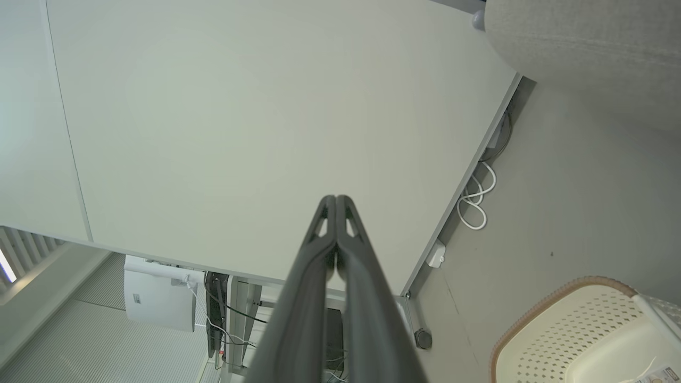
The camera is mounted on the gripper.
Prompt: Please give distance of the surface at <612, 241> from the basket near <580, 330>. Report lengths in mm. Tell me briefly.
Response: Estimated: 167 mm.

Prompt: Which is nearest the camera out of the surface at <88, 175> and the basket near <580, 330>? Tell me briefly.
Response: The basket near <580, 330>, I think.

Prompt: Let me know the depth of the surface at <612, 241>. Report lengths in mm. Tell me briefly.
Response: About 433 mm from the camera.

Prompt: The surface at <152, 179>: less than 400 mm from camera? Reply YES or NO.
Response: NO

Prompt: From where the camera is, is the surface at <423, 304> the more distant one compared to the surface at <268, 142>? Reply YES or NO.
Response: YES

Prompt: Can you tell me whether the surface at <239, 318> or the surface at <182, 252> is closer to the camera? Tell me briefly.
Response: It looks like the surface at <182, 252> is nearer.

